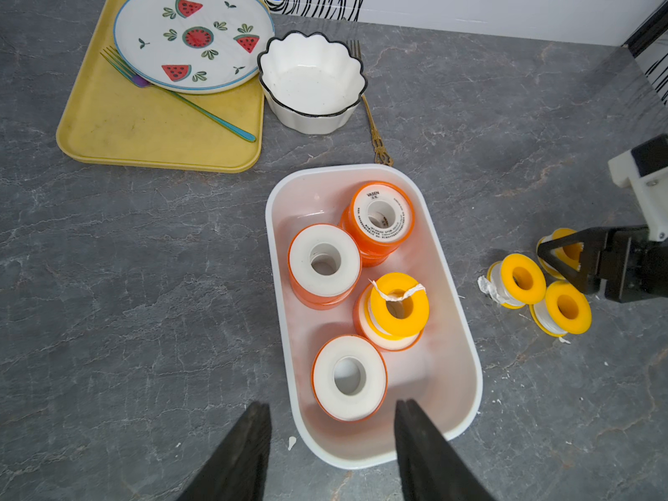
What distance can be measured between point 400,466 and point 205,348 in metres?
0.236

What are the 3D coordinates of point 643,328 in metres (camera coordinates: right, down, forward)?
(0.398, 0.094, 0.362)

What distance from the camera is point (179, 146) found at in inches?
13.46

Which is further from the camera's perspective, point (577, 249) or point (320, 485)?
point (577, 249)

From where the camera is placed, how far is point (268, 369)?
27.5 cm

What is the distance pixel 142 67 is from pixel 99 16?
0.132 meters

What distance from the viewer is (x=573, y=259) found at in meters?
0.352

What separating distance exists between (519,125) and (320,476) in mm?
534

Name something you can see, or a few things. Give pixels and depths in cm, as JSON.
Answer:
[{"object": "labelled orange spool", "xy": [378, 212], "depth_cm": 30.6}, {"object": "white-faced spool", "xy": [324, 264], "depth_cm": 28.8}]

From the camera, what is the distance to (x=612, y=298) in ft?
0.919

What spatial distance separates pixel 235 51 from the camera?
0.393 metres

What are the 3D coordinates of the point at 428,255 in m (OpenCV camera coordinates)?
(0.097, 0.005, 0.287)

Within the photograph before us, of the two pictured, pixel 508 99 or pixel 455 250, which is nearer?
pixel 455 250

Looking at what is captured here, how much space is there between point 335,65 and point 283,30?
0.125m

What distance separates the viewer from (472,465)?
0.900ft

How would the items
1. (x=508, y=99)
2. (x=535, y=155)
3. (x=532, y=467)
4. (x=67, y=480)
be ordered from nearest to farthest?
(x=67, y=480)
(x=532, y=467)
(x=535, y=155)
(x=508, y=99)

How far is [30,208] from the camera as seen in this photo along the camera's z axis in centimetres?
29.2

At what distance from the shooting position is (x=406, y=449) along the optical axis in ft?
0.267
